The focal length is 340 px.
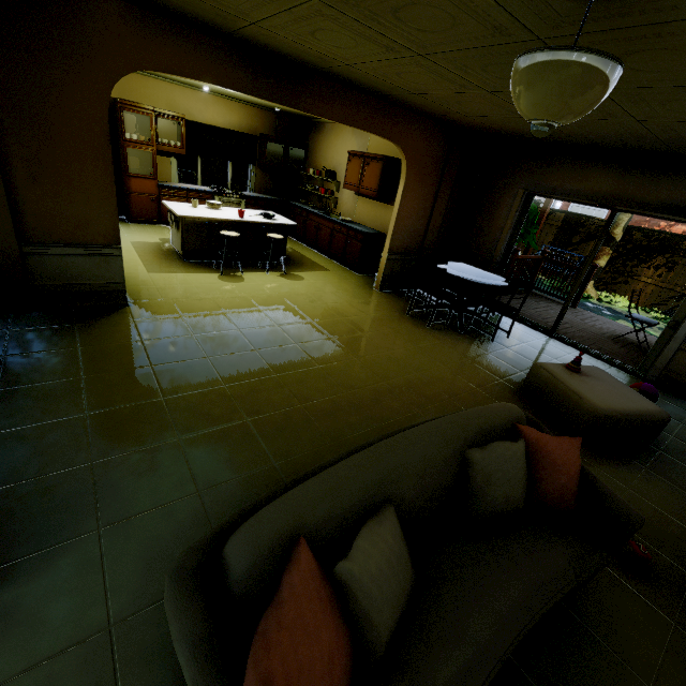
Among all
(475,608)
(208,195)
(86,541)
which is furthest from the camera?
(208,195)

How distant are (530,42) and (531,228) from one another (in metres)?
6.79

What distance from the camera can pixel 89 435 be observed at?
2.31 m

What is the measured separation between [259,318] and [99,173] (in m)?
2.16

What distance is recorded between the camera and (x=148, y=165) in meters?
7.45

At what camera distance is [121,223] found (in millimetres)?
7199

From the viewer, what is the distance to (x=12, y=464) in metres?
2.03

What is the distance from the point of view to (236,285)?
17.3 feet

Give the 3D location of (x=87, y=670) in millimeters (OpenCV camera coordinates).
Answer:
(-998, 1278, 1339)

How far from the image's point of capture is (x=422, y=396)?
3.51 metres

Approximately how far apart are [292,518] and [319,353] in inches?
112

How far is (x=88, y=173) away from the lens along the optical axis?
130 inches

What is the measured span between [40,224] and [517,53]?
4278 mm

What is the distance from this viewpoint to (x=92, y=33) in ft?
9.53

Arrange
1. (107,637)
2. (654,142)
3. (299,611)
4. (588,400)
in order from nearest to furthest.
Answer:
(299,611)
(107,637)
(588,400)
(654,142)

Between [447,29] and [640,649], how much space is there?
3746 mm

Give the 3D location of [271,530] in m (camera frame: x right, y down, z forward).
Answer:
(-0.22, 0.58, 1.07)

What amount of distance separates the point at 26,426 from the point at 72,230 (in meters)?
2.12

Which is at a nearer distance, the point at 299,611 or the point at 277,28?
the point at 299,611

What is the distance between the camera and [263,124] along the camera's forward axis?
8.52 meters

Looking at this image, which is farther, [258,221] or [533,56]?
[258,221]

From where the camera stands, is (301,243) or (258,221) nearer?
(258,221)

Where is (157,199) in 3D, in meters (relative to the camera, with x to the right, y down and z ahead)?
(-4.01, -3.08, 7.39)
